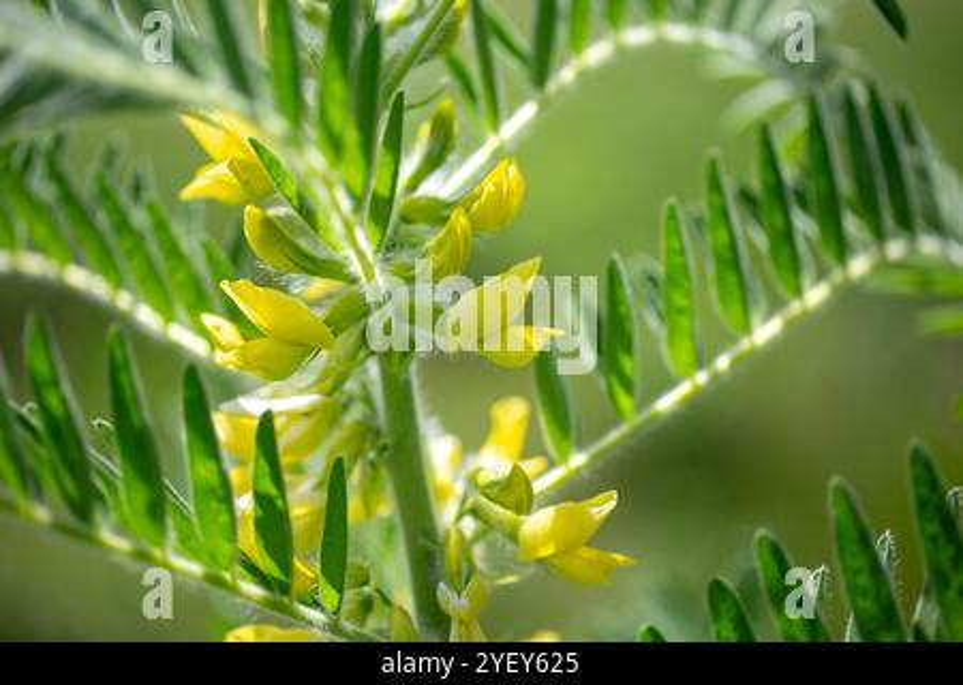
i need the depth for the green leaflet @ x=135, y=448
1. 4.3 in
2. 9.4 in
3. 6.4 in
2
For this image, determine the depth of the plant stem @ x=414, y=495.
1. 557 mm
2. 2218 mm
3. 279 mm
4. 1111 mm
3
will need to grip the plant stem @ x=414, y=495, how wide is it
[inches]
0.2 in.
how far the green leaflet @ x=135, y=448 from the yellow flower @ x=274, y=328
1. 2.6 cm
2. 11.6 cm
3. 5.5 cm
1
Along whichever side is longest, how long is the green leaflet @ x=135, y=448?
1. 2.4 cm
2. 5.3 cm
1
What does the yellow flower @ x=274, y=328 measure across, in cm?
1.1 cm.
